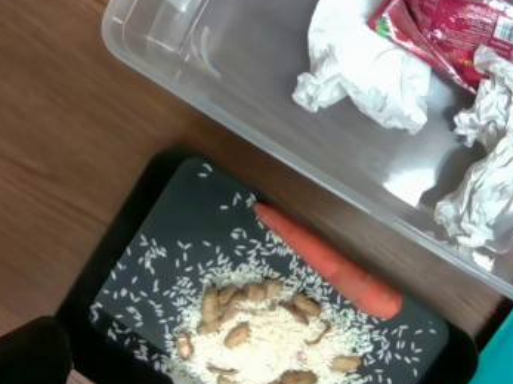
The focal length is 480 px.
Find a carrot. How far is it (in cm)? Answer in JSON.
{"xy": [374, 297], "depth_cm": 34.4}
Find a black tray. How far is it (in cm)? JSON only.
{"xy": [184, 182], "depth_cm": 37.3}
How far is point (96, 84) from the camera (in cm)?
37.5
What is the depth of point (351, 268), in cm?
34.5
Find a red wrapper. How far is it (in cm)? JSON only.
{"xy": [442, 19], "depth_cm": 30.9}
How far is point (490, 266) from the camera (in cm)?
36.3
